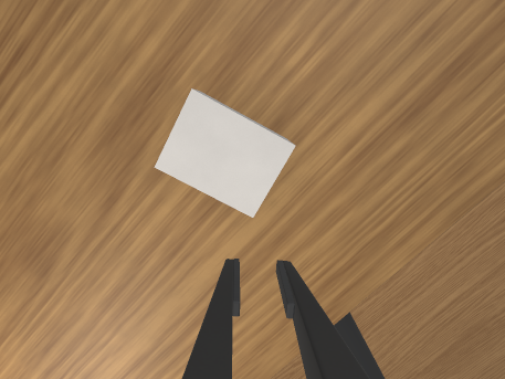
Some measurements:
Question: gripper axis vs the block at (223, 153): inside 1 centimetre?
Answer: No.

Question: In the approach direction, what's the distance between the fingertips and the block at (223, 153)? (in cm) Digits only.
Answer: 11.6

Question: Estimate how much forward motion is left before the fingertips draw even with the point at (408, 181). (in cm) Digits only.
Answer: 16.2

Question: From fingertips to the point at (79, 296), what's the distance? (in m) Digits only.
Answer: 0.269

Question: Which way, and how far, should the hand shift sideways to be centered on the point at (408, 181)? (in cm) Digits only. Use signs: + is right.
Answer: 14.6

